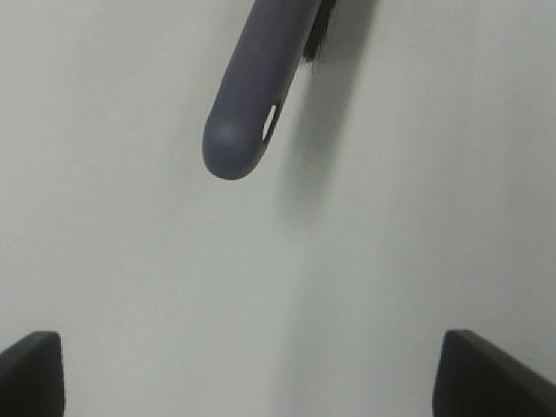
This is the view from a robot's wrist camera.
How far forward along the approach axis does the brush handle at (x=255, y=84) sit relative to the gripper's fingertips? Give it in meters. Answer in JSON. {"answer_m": 0.140}
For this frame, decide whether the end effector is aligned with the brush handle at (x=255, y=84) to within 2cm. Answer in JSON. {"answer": false}
